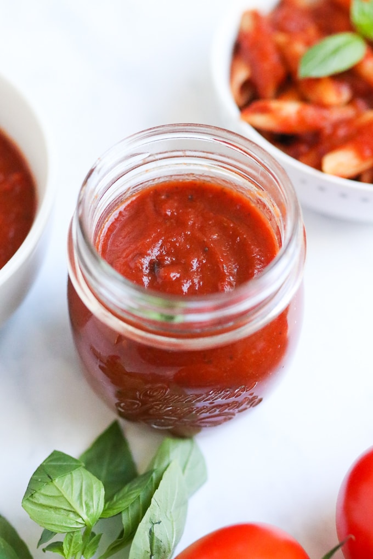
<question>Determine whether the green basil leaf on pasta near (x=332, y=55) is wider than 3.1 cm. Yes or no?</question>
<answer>no</answer>
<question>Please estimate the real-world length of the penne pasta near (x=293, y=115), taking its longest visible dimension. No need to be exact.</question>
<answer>Approximately 4 cm.</answer>
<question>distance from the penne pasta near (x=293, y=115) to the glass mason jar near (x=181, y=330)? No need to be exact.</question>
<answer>Roughly 13 cm.</answer>
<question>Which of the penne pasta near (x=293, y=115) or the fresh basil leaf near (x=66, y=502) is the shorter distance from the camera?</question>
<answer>The fresh basil leaf is closest.</answer>
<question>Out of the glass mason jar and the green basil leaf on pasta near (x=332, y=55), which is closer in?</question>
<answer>The nearer one is the glass mason jar.</answer>
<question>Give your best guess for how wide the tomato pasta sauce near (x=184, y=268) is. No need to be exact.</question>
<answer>About 7 cm.</answer>
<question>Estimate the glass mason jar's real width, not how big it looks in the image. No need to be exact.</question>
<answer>Best guess: 7 cm.</answer>
